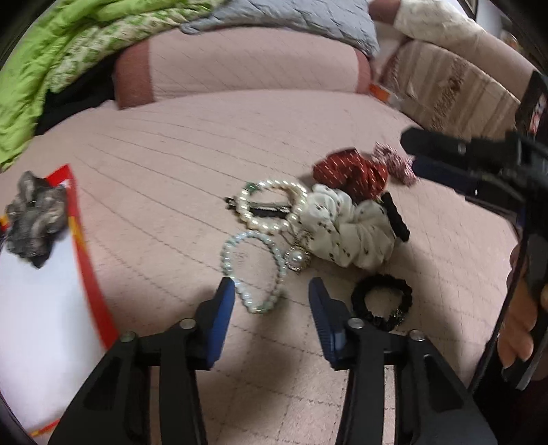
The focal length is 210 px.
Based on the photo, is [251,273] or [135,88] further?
[135,88]

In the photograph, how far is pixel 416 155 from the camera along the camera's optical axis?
3.77 inches

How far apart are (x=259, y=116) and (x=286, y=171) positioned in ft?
0.517

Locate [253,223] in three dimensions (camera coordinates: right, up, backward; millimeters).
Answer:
(-16, 5, -181)

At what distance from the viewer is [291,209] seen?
190 millimetres

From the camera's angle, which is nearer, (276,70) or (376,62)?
(276,70)

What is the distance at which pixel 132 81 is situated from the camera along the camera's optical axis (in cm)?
31.3

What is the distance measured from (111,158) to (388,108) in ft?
2.465

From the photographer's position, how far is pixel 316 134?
1.021 feet

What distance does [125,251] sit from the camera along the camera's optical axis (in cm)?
14.8

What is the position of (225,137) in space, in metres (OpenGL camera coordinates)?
(-0.065, 0.127, -0.268)

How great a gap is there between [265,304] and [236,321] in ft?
0.080

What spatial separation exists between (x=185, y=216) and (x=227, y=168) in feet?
0.263

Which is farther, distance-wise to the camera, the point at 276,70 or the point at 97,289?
the point at 276,70

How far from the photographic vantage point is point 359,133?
13.70 inches

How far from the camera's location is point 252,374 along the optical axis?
0.366 ft

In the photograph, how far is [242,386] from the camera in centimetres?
10.5

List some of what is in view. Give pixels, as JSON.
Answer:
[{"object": "pale bead bracelet", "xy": [253, 270]}, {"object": "pearl bracelet", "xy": [274, 205]}]
